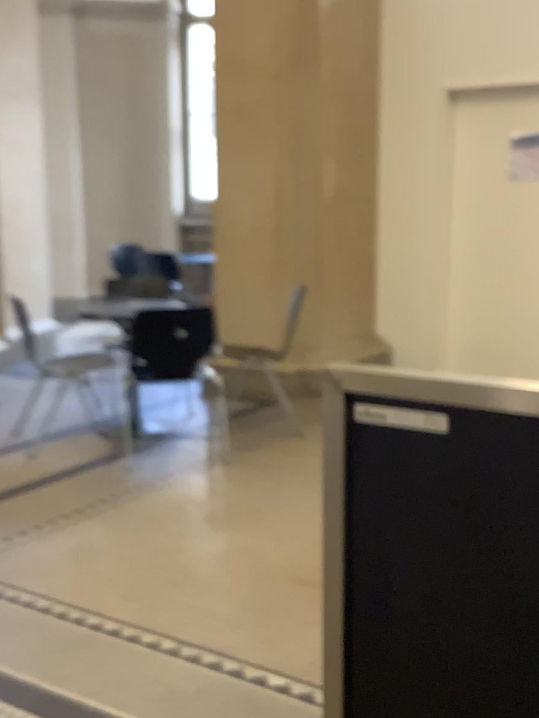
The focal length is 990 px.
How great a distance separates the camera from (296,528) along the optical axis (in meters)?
4.04

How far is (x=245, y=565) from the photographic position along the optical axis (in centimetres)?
367

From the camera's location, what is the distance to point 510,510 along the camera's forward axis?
1126 millimetres

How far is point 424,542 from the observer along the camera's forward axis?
119 cm

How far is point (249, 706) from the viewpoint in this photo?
2664 millimetres

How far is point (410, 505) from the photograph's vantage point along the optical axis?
3.92 ft

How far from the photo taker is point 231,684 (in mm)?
2794

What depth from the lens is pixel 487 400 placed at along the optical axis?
112 centimetres

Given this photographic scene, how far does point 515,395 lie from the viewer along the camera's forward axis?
3.60 feet

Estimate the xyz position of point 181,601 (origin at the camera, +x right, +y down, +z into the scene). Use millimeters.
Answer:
(-299, 824, 3356)
